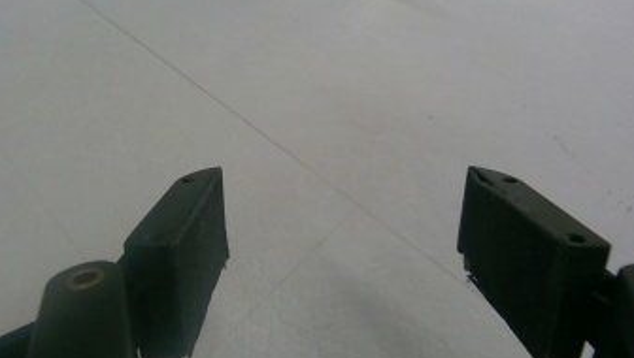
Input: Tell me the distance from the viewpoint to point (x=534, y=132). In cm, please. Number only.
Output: 19.2
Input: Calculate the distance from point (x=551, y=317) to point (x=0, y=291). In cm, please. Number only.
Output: 18.6
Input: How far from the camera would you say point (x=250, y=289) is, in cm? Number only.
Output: 15.4
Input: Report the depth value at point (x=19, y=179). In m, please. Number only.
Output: 0.186
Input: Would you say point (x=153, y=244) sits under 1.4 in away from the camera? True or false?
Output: False
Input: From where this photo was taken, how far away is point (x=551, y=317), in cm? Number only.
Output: 7.1
